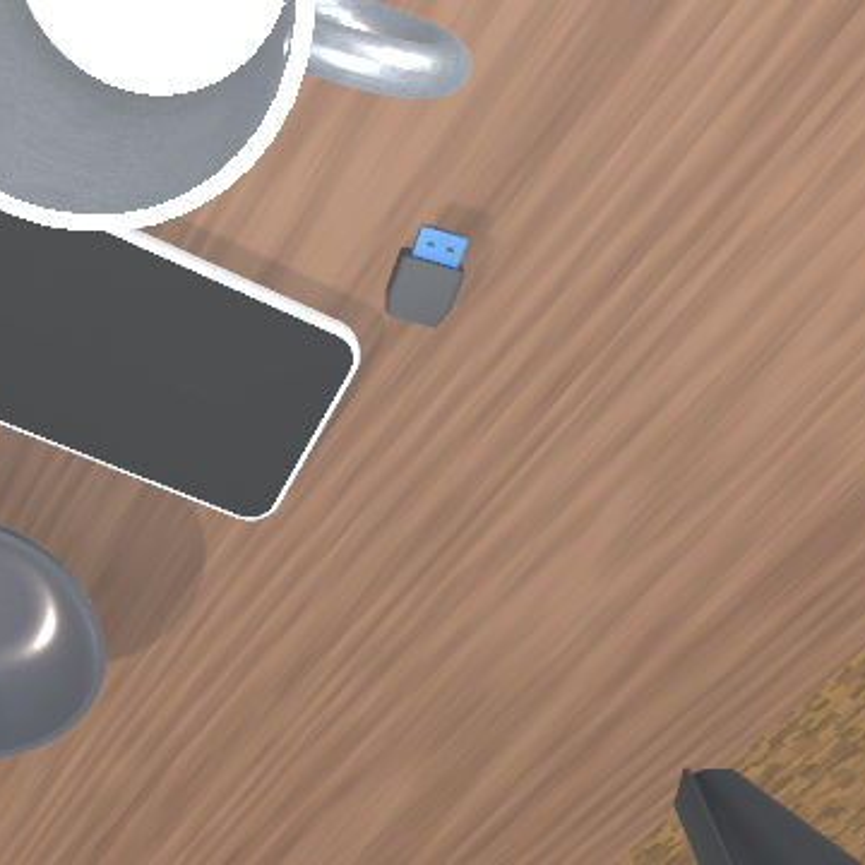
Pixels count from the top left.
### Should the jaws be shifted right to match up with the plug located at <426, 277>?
Yes

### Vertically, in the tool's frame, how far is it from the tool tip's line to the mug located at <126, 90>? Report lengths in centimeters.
4.7 centimeters up

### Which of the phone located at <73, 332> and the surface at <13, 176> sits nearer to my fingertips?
The surface at <13, 176>

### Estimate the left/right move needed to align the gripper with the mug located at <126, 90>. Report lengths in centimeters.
4.2 centimeters to the left

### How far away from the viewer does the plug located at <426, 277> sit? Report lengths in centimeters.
Approximately 29.8 centimeters

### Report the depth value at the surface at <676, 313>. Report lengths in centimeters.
Approximately 31.3 centimeters

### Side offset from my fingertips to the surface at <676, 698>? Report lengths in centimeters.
15.1 centimeters to the right

